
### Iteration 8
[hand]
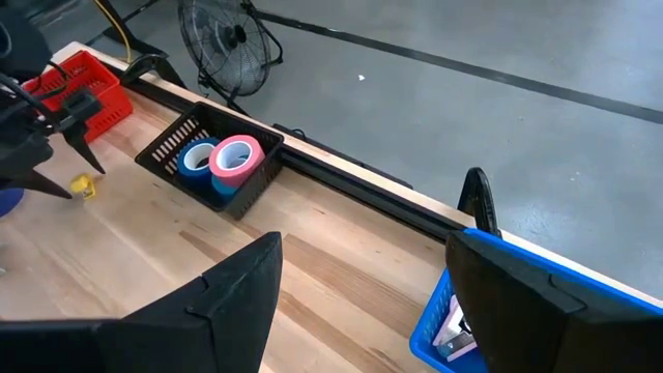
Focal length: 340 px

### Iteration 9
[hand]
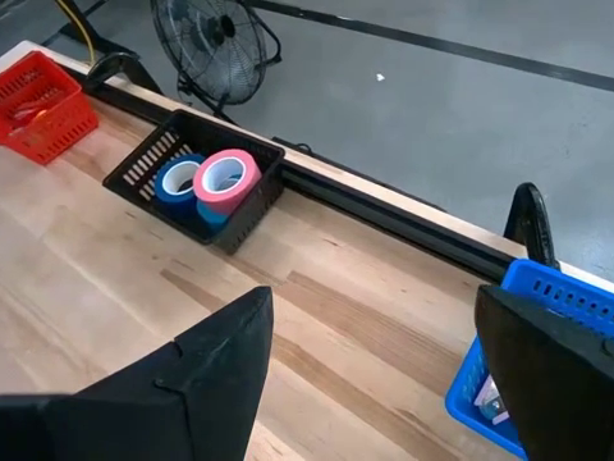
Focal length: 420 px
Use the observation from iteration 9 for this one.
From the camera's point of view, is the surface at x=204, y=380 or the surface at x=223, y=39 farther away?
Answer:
surface at x=223, y=39
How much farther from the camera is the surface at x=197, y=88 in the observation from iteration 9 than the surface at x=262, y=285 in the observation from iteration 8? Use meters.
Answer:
1.484
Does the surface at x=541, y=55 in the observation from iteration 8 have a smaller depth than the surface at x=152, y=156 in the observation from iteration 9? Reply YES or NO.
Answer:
NO
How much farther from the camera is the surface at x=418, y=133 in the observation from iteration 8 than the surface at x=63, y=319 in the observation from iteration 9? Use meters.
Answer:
1.128
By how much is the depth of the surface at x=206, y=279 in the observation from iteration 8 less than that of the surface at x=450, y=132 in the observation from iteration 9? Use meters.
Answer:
1.441
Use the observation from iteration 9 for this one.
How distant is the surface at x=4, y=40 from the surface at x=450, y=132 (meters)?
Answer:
2.933
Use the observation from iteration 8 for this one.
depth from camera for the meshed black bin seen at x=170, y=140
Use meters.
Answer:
0.427
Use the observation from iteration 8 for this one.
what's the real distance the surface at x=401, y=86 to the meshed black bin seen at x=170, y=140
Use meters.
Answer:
1.490
